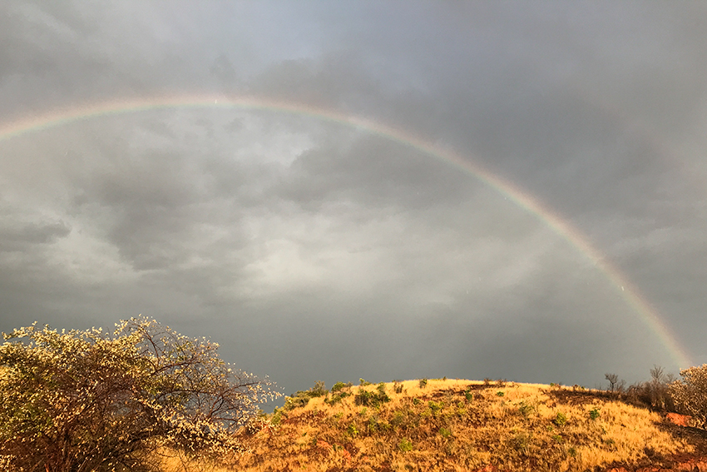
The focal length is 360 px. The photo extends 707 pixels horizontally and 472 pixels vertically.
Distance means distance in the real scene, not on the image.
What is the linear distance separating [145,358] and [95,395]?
2761mm

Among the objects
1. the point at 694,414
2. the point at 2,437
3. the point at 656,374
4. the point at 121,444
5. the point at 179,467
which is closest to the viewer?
the point at 2,437

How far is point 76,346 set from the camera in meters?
15.6

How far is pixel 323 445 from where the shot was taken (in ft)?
94.7

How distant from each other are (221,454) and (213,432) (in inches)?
109

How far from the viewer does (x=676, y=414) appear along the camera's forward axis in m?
27.8

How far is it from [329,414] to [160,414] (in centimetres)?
2360

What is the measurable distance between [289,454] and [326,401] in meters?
13.1

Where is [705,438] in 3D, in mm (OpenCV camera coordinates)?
(21279, 12210, 22016)

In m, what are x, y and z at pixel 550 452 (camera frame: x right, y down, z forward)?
(11.63, 12.79, 21.55)

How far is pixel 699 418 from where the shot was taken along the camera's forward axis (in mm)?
26156

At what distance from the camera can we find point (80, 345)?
51.5 feet

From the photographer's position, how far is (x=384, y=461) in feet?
81.5

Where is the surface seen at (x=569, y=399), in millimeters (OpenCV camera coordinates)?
(18989, 14416, 32062)

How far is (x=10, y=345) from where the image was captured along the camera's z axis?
15125mm

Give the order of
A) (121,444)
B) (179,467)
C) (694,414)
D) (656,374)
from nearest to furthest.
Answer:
(121,444) → (179,467) → (694,414) → (656,374)

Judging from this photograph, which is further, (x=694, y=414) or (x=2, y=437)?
(x=694, y=414)

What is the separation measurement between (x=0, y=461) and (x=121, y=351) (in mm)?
4807

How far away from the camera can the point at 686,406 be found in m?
27.3

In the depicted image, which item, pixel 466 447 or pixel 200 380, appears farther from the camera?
pixel 466 447

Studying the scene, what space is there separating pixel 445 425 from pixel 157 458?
20155 mm

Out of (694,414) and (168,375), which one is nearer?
(168,375)

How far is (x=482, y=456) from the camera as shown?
22406 millimetres
